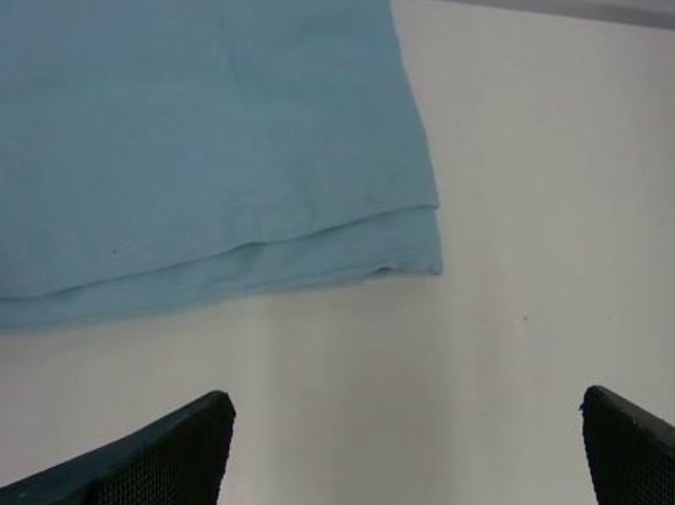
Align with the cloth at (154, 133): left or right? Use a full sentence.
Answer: Relative to my fingers, the cloth at (154, 133) is on my left.
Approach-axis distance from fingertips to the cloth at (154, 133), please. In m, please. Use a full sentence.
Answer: The forward distance from the fingertips along the approach axis to the cloth at (154, 133) is 0.27 m.
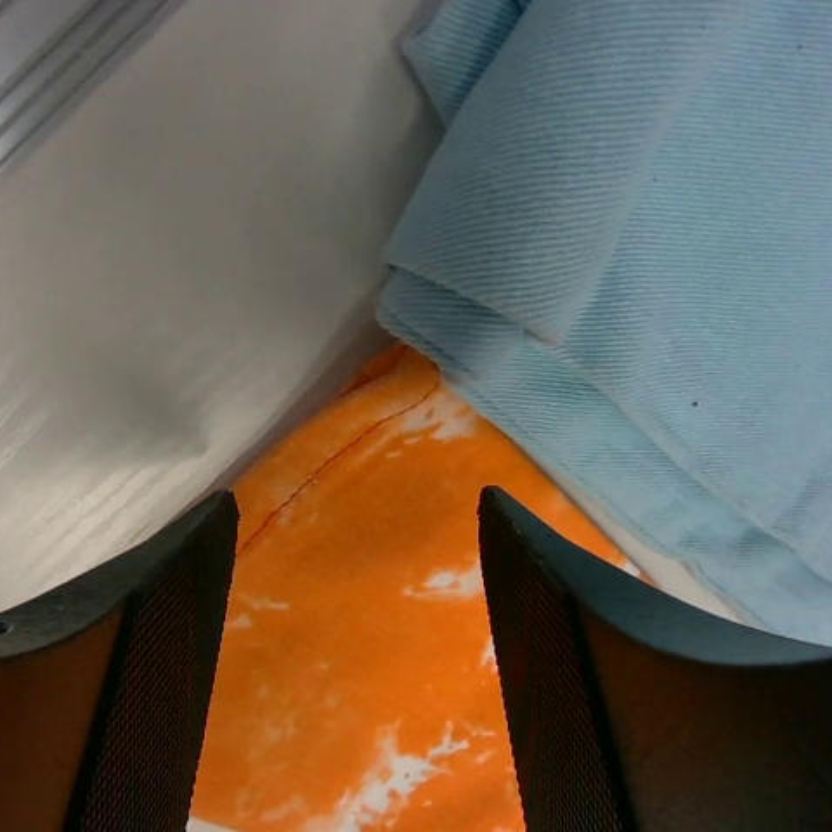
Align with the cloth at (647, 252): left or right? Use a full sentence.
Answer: Relative to my fingers, the cloth at (647, 252) is on my right.
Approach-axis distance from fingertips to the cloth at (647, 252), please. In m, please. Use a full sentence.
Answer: The forward distance from the fingertips along the approach axis to the cloth at (647, 252) is 0.05 m.
